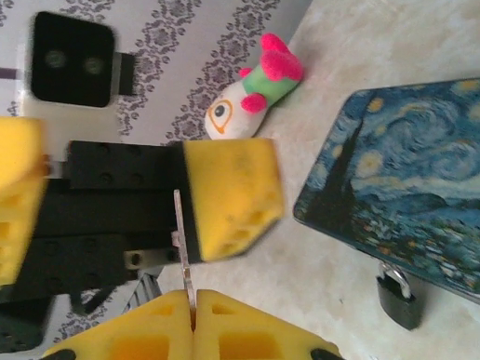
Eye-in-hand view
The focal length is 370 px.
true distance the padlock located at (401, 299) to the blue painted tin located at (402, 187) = 0.08 metres
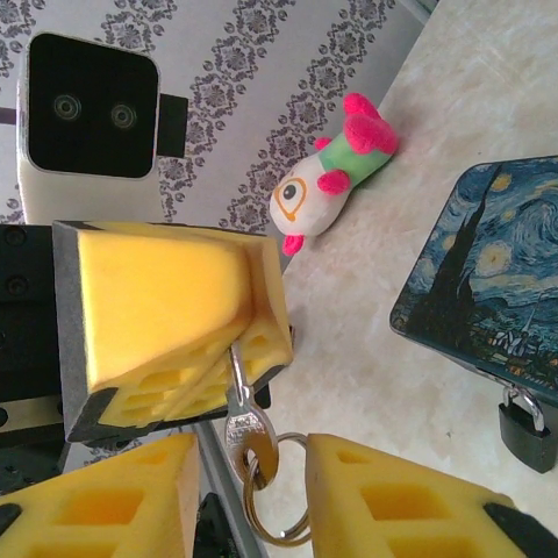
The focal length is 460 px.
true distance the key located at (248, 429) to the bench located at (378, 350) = 0.35 metres
